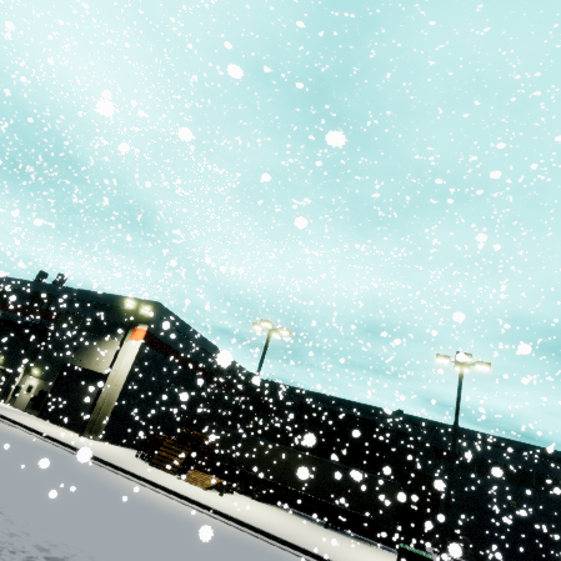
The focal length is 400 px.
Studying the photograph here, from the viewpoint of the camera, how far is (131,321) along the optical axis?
2911cm

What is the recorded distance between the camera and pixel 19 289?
38156 millimetres

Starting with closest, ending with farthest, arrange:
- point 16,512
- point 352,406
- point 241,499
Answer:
point 16,512
point 241,499
point 352,406

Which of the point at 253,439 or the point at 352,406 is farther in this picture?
the point at 352,406

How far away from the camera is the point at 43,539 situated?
25.4ft

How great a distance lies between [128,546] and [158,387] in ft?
80.8

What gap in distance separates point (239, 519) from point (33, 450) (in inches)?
374

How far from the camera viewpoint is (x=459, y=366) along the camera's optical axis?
850 inches

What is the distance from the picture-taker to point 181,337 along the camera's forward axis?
35041 mm

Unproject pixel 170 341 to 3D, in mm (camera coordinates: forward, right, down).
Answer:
(33637, -9568, 5423)

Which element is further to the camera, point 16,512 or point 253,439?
point 253,439

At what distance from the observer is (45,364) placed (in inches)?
1270

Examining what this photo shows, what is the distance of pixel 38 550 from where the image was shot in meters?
7.17

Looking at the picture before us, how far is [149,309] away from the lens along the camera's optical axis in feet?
96.2

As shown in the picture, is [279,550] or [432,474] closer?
[279,550]

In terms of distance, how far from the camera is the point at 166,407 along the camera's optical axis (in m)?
34.0

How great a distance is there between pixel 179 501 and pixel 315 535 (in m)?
7.11

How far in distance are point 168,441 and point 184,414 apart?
12.0 meters

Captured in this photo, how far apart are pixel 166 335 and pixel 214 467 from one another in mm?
11173

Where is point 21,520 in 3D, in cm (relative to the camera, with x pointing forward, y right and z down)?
(832, -570, 531)

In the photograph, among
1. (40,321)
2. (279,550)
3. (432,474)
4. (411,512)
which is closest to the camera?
(279,550)

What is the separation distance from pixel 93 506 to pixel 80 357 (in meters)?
22.7

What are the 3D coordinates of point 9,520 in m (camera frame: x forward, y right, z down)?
(8.06, -5.81, 5.16)
